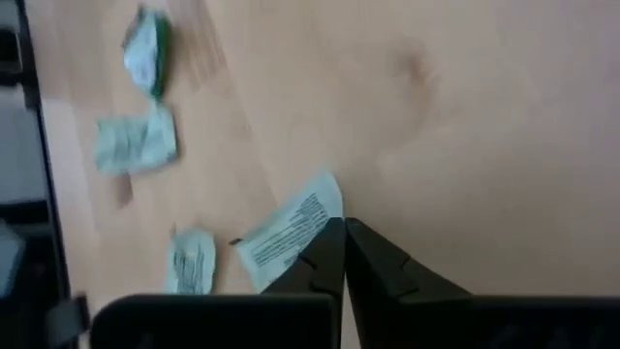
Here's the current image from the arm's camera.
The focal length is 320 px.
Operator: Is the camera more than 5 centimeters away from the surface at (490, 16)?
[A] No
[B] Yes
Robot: B
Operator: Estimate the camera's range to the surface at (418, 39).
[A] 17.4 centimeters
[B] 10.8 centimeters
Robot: B
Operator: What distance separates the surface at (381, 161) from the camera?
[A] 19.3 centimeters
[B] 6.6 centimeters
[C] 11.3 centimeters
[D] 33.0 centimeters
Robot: C
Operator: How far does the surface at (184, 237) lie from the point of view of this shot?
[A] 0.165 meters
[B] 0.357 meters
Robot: A
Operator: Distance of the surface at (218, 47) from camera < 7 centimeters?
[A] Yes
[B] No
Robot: B
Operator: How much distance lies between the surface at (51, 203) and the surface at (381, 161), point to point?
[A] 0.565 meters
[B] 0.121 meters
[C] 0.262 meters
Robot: C
